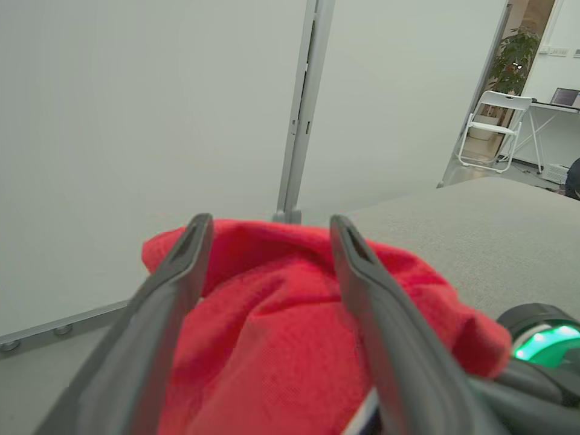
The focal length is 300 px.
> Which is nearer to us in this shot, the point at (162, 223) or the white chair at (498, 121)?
The point at (162, 223)
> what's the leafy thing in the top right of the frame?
It's a green potted plant.
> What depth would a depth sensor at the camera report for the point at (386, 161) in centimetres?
111.4 centimetres
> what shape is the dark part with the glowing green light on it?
It's rounded, like a short cylinder.
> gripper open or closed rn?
Open, fingers apart
